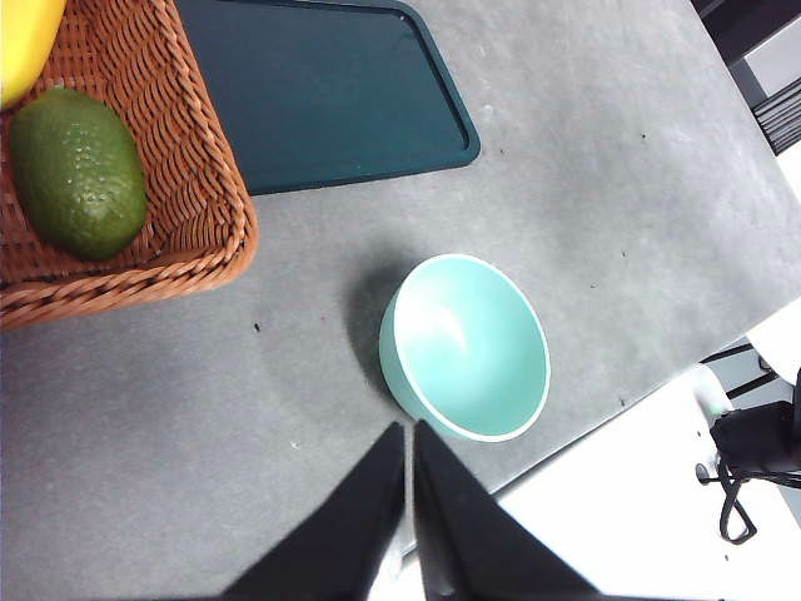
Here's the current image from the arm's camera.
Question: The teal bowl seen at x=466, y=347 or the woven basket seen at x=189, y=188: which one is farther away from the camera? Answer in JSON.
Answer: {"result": "teal bowl"}

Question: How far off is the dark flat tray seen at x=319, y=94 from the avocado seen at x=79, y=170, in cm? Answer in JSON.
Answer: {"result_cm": 21.6}

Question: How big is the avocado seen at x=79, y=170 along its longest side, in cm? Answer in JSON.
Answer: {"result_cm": 8.4}

